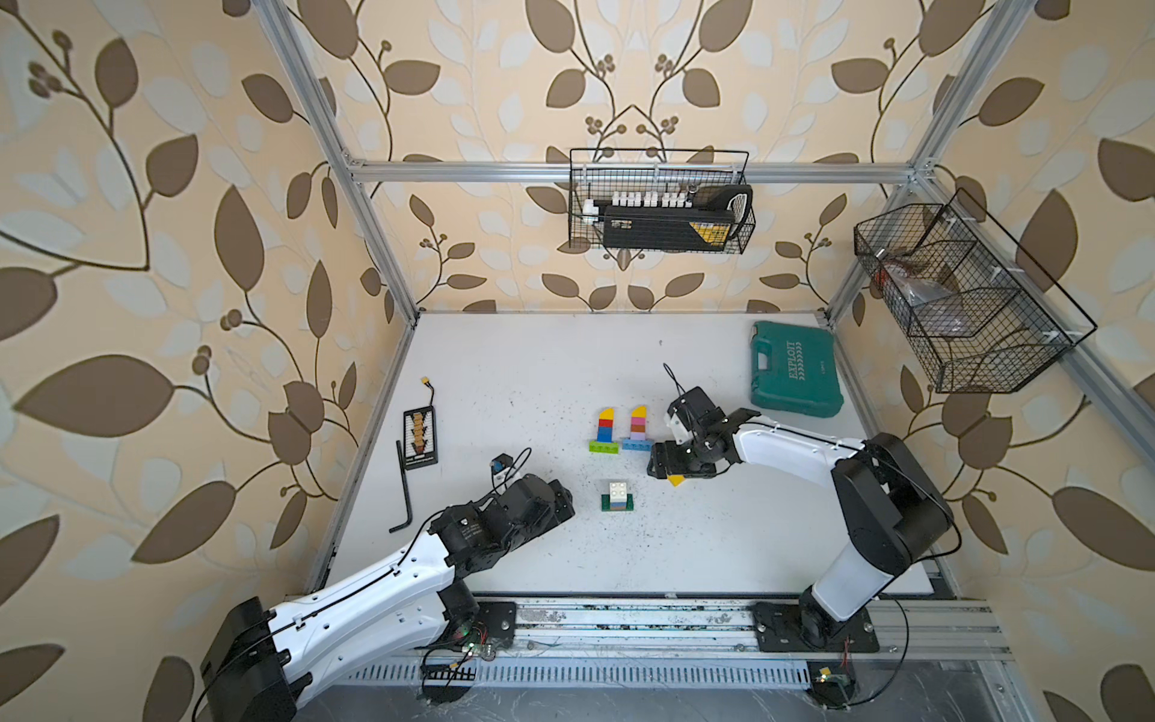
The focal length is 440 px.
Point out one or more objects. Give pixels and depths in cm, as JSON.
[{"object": "lime green lego brick", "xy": [594, 447], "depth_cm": 95.7}, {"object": "dark green lego brick", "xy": [630, 505], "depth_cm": 88.4}, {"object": "plastic bag in basket", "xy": [936, 298], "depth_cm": 69.7}, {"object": "green tool case", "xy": [794, 367], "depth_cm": 104.0}, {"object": "black hex key", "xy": [402, 466], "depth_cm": 94.1}, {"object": "black bit holder card", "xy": [419, 426], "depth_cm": 99.1}]
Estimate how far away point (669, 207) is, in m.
0.847
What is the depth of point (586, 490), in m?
0.914
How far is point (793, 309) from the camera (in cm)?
124.3
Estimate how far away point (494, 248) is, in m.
1.097
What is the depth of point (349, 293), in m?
0.994
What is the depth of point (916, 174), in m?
0.912
